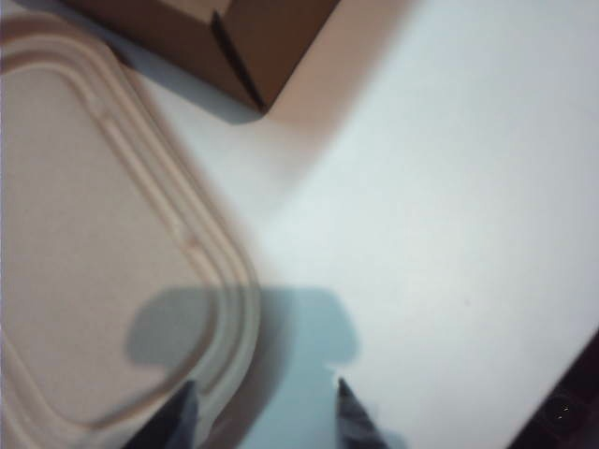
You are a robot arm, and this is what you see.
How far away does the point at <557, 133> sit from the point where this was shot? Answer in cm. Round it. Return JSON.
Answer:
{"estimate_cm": 16}
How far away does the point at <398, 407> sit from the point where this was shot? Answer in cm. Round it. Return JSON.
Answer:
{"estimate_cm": 16}
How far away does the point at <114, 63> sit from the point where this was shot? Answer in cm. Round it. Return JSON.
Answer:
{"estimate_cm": 19}
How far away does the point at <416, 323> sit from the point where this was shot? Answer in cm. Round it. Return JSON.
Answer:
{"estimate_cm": 16}
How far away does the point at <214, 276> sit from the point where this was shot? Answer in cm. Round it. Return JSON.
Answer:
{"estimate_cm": 17}
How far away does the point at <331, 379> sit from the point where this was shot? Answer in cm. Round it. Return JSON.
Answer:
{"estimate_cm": 16}
